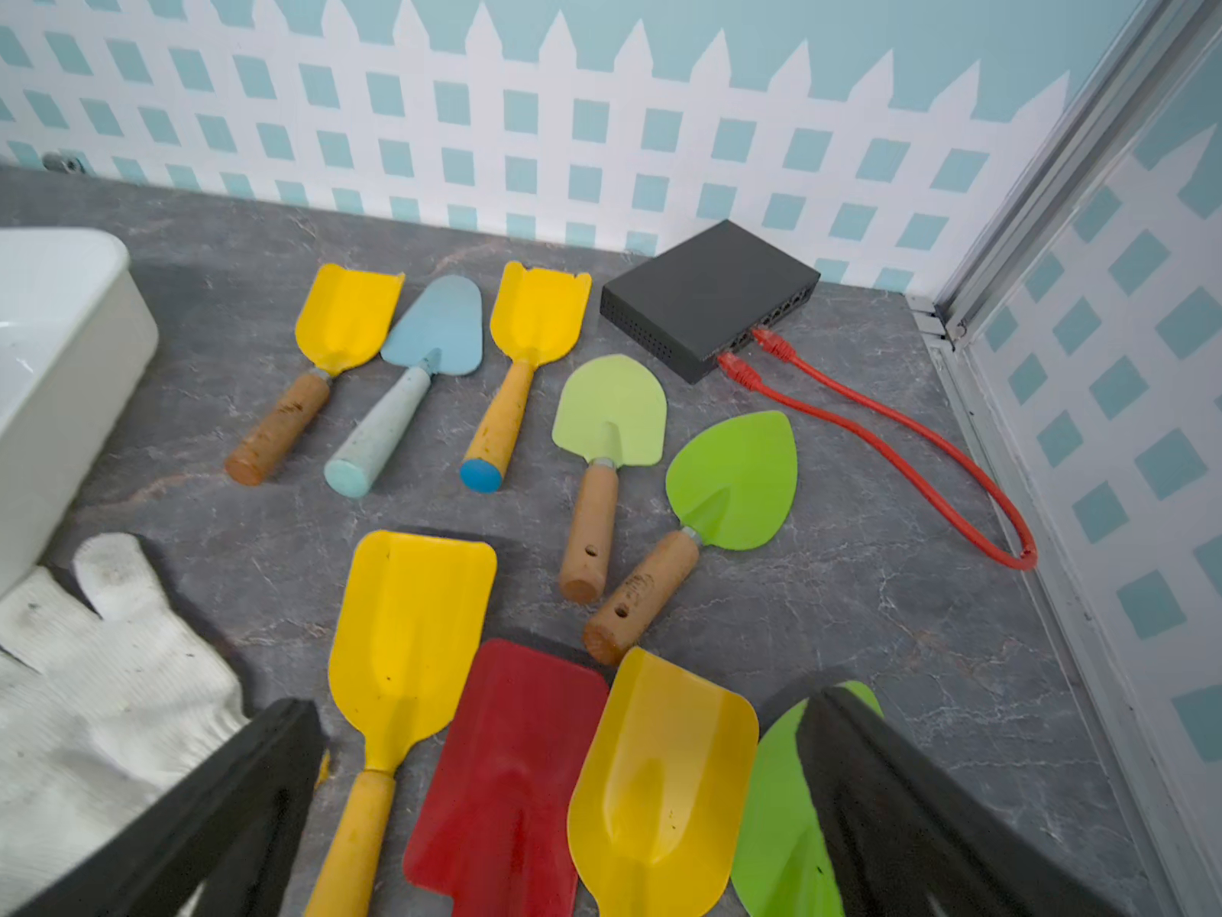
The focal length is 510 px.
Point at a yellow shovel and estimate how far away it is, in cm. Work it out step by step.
Position in the image: (663, 779)
Edge pixels: (581, 773), (744, 809)
Size in pixels = sqrt((744 - 581)^2 + (809 - 773)^2) = 167 px
True size: about 7.0 cm
Distance from the camera = focal length * true size / size in pixels = 510 * 7.0 / 167 = 21.4 cm
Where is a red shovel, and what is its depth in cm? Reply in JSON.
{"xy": [513, 763], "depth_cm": 23.0}
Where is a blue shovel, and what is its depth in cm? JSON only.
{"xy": [431, 330], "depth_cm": 39.0}
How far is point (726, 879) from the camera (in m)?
0.207
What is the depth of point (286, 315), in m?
0.409
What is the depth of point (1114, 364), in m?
0.346
